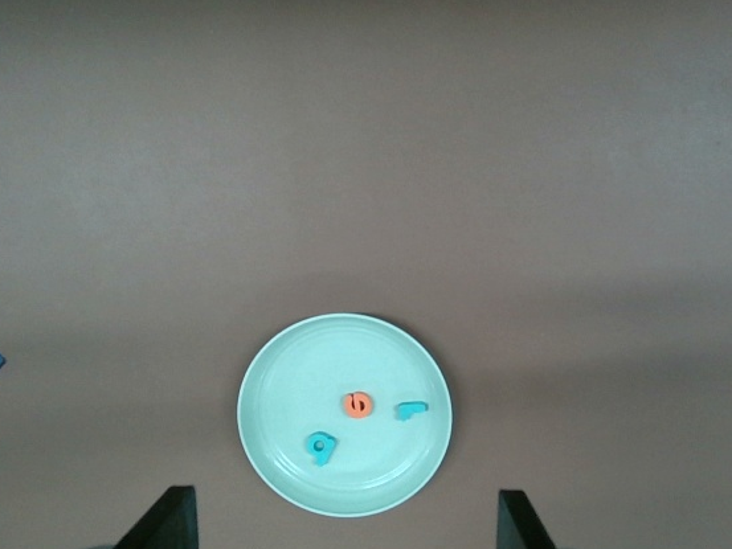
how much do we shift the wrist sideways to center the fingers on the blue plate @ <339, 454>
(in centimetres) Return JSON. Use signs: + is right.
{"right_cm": -3.1}
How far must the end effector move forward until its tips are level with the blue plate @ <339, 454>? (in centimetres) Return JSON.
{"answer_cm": 32.5}
